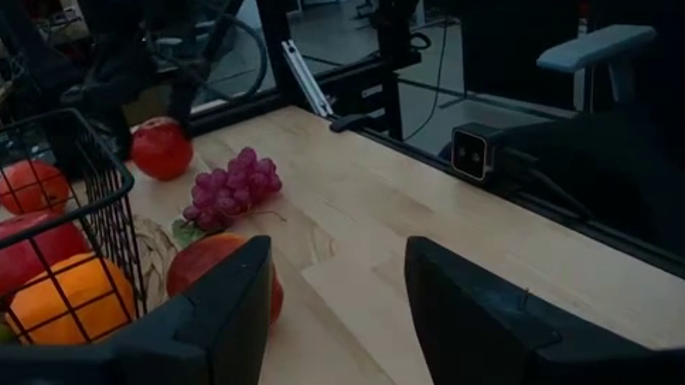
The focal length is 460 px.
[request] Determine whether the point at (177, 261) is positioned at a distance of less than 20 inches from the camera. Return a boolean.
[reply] true
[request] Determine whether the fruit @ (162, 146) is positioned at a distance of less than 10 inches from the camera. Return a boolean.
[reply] false
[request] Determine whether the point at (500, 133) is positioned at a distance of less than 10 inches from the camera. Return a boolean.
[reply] false
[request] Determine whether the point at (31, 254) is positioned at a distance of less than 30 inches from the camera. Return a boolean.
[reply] true
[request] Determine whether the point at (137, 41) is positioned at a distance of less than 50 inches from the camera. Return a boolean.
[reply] true
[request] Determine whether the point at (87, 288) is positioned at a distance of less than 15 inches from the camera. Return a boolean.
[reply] true
